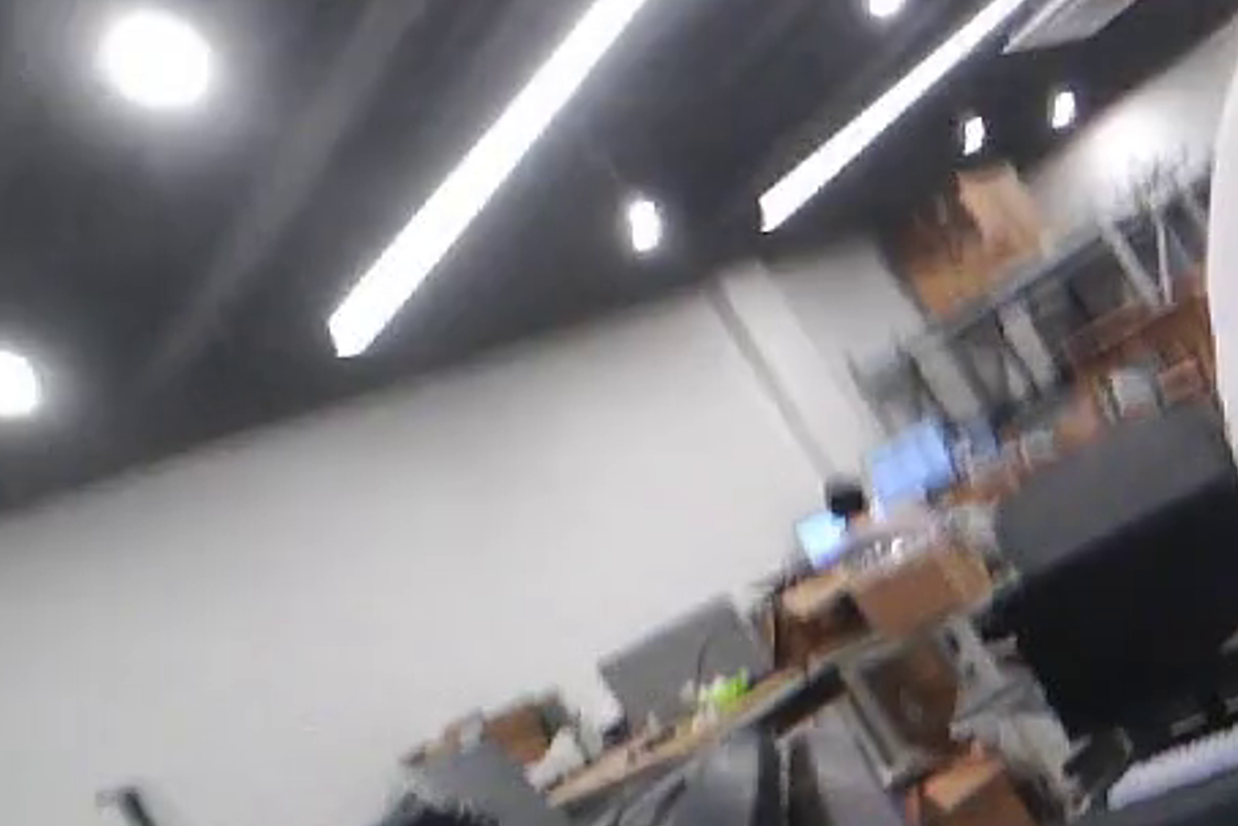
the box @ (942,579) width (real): 0.20 meters
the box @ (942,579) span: 0.36 meters
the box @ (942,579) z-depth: 3.40 meters
